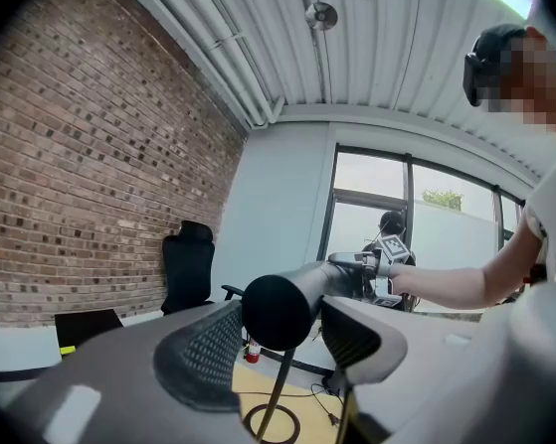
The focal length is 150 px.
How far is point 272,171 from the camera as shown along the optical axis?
170.9cm

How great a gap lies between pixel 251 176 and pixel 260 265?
1056 mm

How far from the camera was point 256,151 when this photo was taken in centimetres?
183.2

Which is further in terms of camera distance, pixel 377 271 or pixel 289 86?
pixel 289 86

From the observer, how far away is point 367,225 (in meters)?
1.530

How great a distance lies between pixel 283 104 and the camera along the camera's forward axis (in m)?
1.700

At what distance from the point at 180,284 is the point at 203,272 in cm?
24.9

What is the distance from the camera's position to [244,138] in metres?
1.850

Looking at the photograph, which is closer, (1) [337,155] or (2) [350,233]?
(2) [350,233]

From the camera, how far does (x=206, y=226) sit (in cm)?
129.8

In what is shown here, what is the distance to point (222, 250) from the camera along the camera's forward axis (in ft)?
5.534

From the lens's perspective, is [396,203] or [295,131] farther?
[295,131]

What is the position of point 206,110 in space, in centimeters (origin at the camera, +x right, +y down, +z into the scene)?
(-70.0, -109.1, 119.4)

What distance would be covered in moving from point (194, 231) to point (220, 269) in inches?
26.79

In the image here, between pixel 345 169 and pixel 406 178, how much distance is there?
2.504 ft

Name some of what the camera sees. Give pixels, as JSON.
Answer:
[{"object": "rough brick wall", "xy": [73, 171]}]

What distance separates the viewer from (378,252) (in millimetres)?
301

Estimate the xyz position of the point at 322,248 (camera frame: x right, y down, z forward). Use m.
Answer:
(0.492, 0.296, 1.592)
